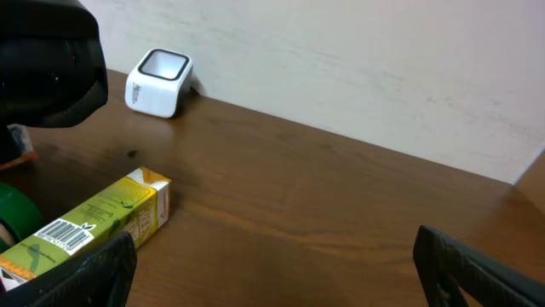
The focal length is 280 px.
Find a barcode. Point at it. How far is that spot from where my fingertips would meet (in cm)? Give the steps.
Where the fingertips would meet: at (269, 253), depth ≈ 9.5 cm
Barcode: at (63, 234), depth ≈ 19.6 cm
Ahead = object depth - fingertip depth = 19.6 - 9.5 = 10.1 cm
Right of the fingertips ≈ -14.8 cm
Down from the fingertips ≈ 2.4 cm
Straight-line distance = √(ahead² + right² + down²) = √(10.1² + (-14.8)² + 2.4²) = 18.1 cm
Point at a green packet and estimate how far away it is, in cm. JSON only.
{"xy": [128, 208], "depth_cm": 23.1}
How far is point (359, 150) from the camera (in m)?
0.582
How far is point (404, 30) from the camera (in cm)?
51.9
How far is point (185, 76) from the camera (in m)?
0.491
